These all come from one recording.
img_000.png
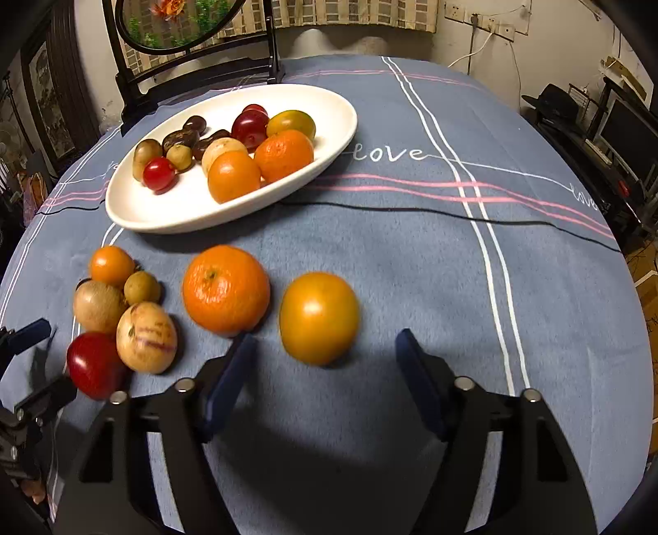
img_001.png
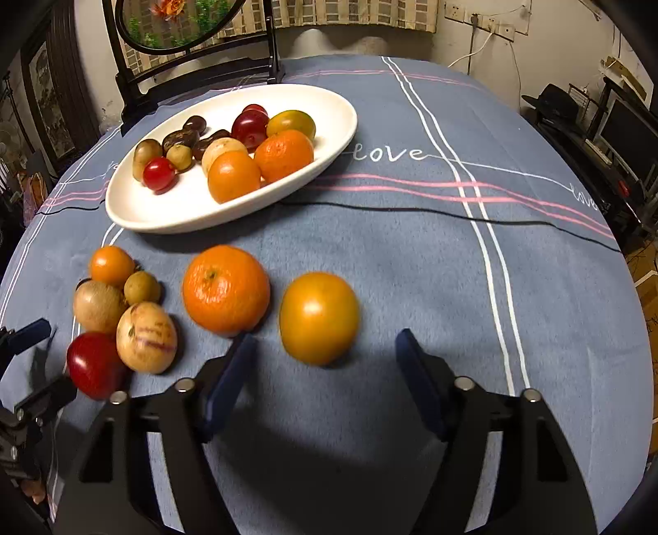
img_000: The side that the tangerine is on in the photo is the left.
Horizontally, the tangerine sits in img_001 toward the left.
